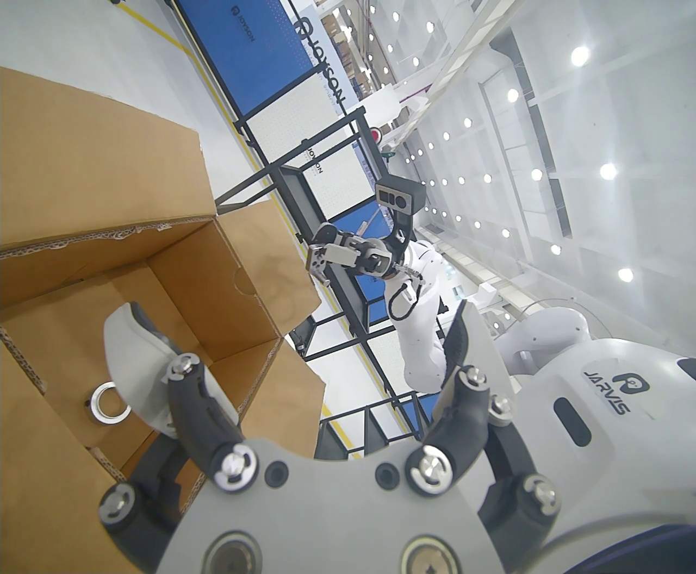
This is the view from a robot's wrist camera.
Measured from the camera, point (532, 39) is 337.2 centimeters away.
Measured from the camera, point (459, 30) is 380.7 centimeters away.
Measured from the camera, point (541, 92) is 371.5 centimeters away.
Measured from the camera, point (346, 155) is 277.9 centimeters away.
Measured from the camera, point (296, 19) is 243.9 centimeters away.
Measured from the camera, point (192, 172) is 34.0 centimeters away.
